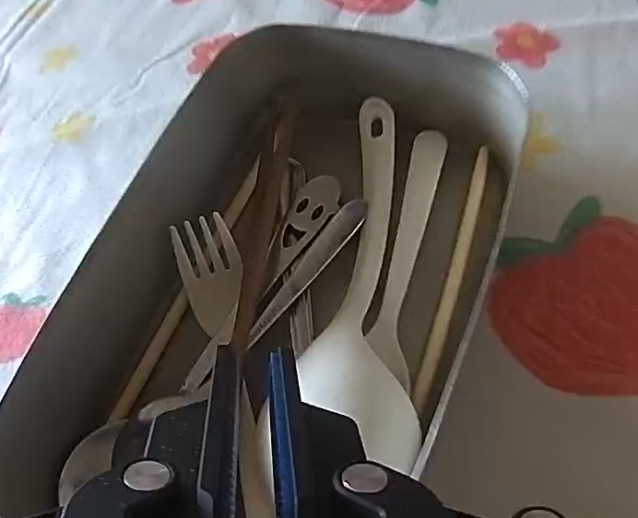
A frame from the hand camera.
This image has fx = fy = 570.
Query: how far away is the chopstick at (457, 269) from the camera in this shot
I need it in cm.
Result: about 20.8 cm
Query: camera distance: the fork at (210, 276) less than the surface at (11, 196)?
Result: yes
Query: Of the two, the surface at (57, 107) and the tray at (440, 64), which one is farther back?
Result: the surface at (57, 107)
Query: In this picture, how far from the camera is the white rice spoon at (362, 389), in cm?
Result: about 16.3 cm
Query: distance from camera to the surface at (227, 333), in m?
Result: about 0.208 m
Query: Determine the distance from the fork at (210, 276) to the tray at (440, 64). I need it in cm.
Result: about 11.9 cm
